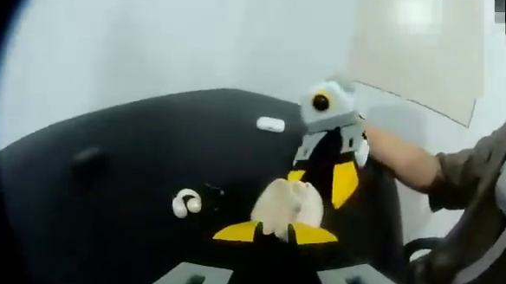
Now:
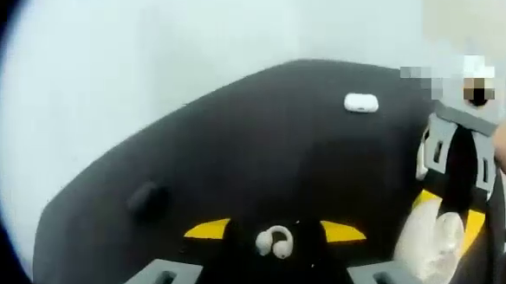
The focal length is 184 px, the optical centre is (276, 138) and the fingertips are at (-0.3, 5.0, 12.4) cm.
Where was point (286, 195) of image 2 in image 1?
[205, 173]
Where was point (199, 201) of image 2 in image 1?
[134, 169]
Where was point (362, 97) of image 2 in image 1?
[273, 120]
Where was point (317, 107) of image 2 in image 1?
[238, 121]
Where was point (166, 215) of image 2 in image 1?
[102, 177]
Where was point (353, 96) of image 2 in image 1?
[265, 119]
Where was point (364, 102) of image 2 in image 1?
[273, 124]
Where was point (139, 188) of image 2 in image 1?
[85, 149]
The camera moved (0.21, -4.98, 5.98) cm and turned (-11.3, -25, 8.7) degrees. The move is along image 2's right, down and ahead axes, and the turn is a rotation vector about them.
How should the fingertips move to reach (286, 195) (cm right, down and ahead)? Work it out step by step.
In image 1: (205, 173)
Lens distortion: small
With the camera's turn undone = (205, 173) rotated by (11.3, 25, -8.7) degrees = (292, 138)
Parallax in y = 138 - 195 = -57 px
Pixels from centre = 138 - 138 = 0 px
Depth = (focal length · move down - pixels from centre · move ahead) / parallax = (184 · (-4.98) - 0 · 5.98) / (-57) = (-916.32 - 0) / (-57) = -916.32 / (-57) = 16.1 cm
Right of the camera ≈ 0.9 cm
Down from the camera ≈ 5.2 cm
Offset = (right, down, depth) - fingertips = (0.9, 5.2, 16.1) - (-0.3, 5.0, 12.4) = (1.2, 0.2, 3.7) cm
Is that point where the fingertips would close? no
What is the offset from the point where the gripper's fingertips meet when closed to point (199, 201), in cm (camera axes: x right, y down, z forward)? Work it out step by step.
In image 1: (134, 169)
Lens distortion: too large to triangulate
Estimated depth ≈ 17.4 cm
Right of the camera ≈ -8.1 cm
Down from the camera ≈ 6.7 cm
Offset = (right, down, depth) - fingertips = (-8.1, 6.7, 17.4) - (-0.3, 5.0, 12.4) = (-7.8, 1.7, 5.0) cm
Is that point where the fingertips would close? no
